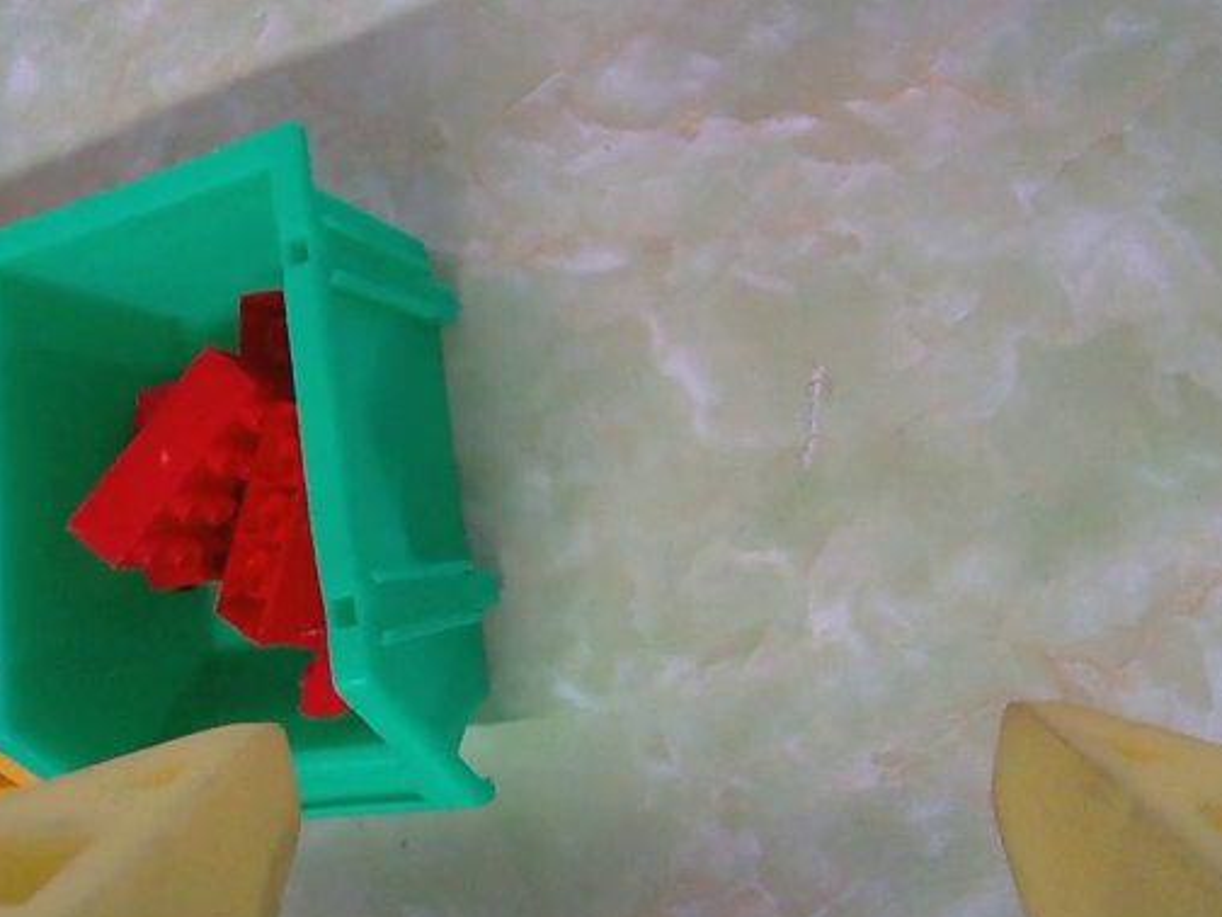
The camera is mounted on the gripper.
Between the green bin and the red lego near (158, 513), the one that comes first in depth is the red lego.
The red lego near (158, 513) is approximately 36 mm in width.
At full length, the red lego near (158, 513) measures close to 60 mm.
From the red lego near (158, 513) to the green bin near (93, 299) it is 87 mm.
